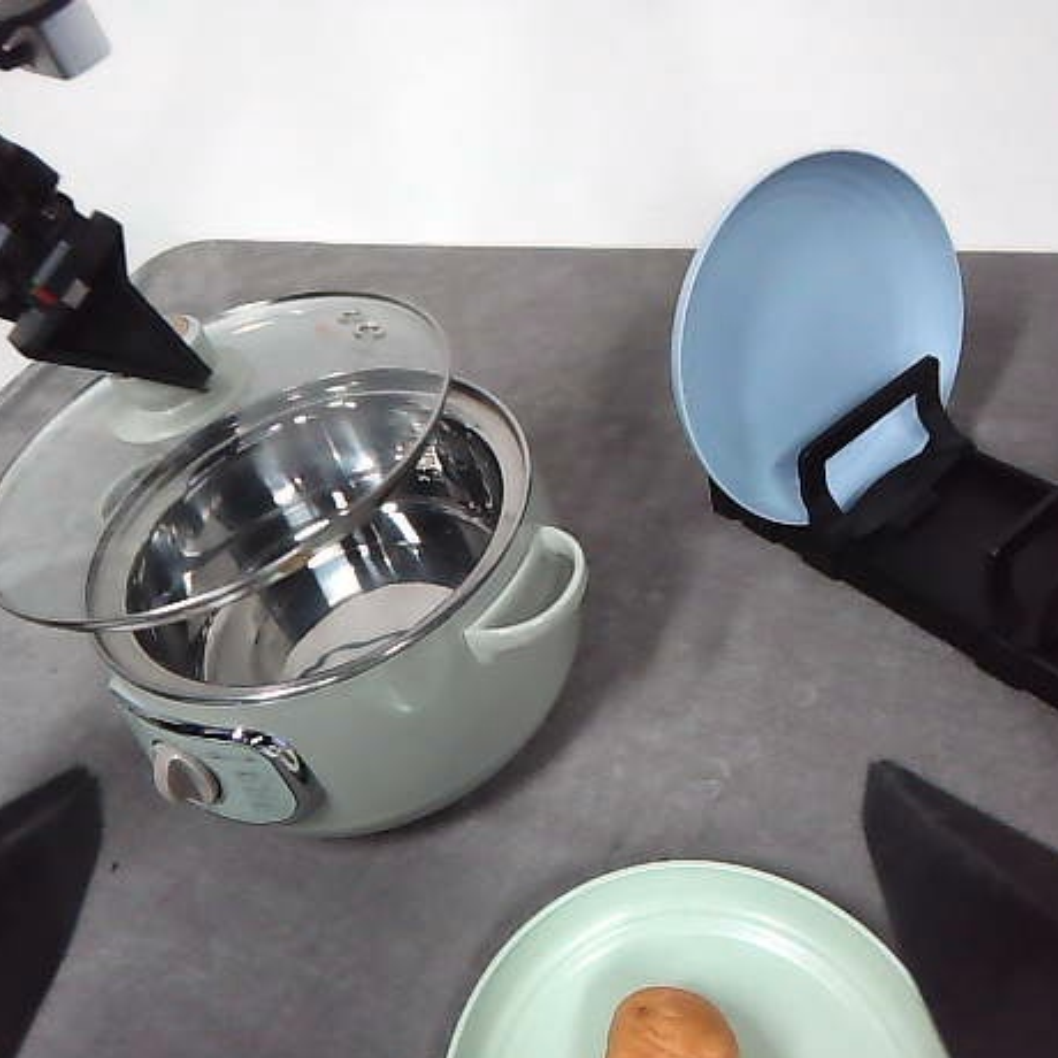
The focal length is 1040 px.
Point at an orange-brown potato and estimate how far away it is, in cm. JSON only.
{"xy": [670, 1049], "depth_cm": 38.6}
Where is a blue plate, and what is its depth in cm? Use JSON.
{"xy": [819, 320], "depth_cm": 59.1}
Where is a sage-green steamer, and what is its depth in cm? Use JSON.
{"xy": [350, 596], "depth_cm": 63.1}
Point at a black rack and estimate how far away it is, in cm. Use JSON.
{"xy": [1015, 576], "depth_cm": 53.9}
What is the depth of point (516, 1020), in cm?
44.7
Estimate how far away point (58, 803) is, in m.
0.10
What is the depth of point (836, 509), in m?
0.58
